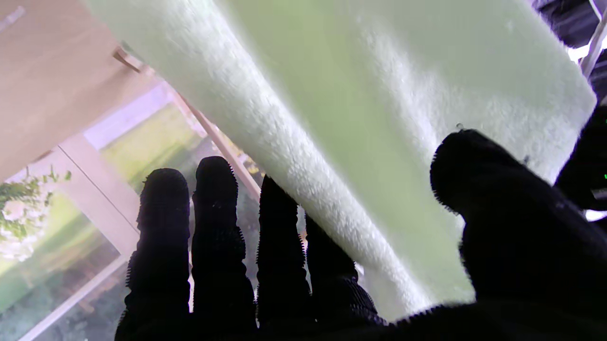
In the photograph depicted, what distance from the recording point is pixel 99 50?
32.0cm

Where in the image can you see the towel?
(355, 95)

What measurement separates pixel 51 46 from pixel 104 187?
0.27 m

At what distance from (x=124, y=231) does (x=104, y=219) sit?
40 millimetres

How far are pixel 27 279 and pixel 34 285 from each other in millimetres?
15

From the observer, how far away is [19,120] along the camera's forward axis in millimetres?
323

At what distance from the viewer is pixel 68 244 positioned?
43.7 cm

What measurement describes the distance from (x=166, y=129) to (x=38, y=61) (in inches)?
9.30

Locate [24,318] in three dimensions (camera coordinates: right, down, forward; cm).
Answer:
(-42.9, 23.6, 40.2)

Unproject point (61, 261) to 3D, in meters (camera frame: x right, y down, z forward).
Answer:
(-0.391, 0.150, 0.430)

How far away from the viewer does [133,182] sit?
47.5 centimetres

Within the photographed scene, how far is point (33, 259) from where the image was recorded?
0.42 m

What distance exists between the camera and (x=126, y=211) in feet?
1.53

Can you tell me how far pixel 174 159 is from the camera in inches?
19.56

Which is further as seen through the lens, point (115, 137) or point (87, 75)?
point (115, 137)

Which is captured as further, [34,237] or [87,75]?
[34,237]

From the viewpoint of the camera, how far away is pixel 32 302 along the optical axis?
0.41 meters
